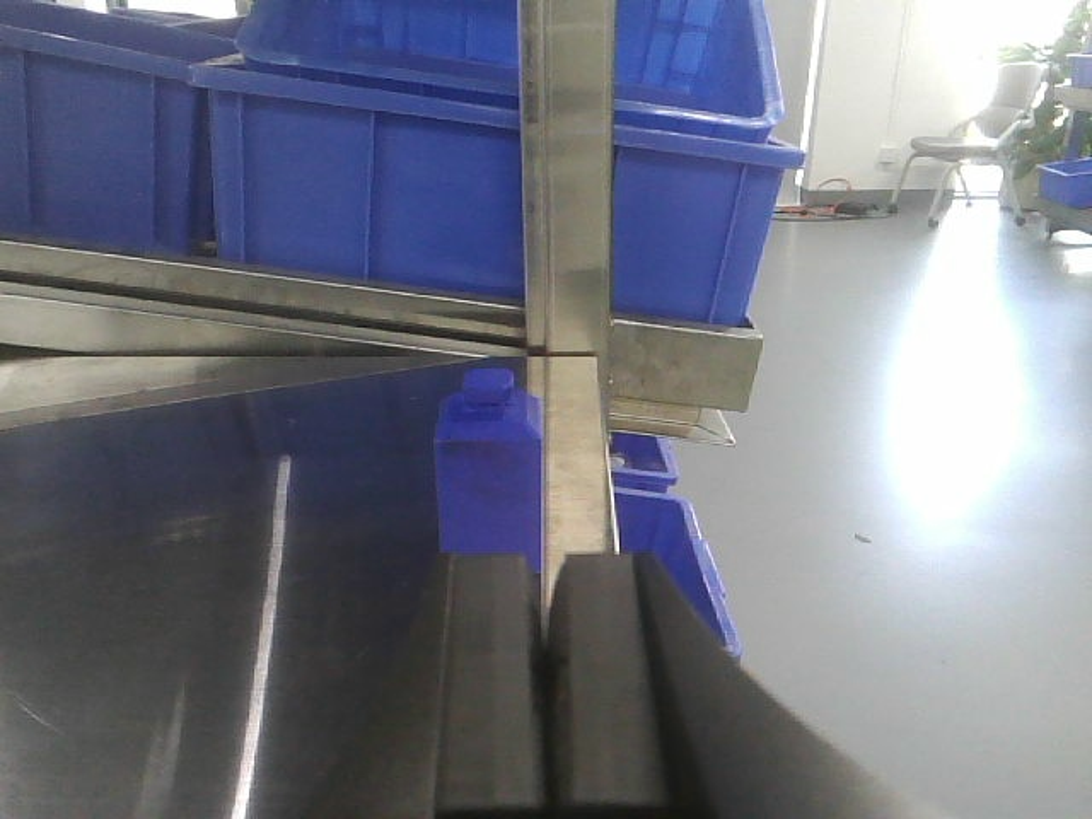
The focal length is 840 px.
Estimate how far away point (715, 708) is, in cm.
8.1
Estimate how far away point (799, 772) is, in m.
0.07
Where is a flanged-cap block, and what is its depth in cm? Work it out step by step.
Position in the image: (492, 468)
Edges: (435, 469), (541, 469)
Span in the image = 541 - 435 = 106 px
Actual span ≈ 4.5 cm
Distance from the camera = focal length × actual span / span in the image = 840 × 4.5 / 106 = 35.7 cm
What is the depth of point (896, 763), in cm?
129.4
